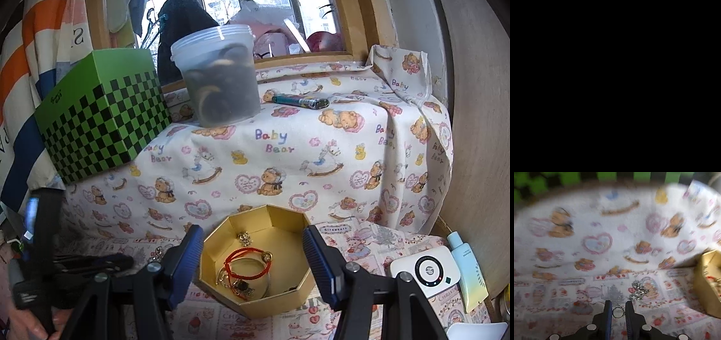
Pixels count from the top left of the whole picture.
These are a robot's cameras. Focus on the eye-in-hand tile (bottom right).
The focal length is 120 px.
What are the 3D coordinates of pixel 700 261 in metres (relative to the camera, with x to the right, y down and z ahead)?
(0.143, 0.004, 0.173)

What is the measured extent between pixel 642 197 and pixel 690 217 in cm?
7.1

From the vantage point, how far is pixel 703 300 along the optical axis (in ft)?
0.469

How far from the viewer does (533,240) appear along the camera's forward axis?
120 mm

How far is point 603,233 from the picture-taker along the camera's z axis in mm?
135

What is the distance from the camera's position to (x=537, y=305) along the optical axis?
14.2 centimetres

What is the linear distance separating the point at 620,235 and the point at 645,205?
0.046 m

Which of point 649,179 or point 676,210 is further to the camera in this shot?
point 676,210

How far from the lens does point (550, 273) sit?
0.168 metres

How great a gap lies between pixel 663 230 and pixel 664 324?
120mm

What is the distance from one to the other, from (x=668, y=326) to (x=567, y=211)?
18.0 cm

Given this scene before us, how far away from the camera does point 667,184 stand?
9.9 centimetres

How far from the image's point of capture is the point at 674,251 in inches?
6.72

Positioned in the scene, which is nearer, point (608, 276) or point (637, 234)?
point (637, 234)

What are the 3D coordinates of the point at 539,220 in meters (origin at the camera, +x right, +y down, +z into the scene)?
(-0.082, -0.041, 0.106)

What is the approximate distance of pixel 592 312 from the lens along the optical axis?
5.60 inches

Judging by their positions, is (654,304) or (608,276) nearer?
(654,304)
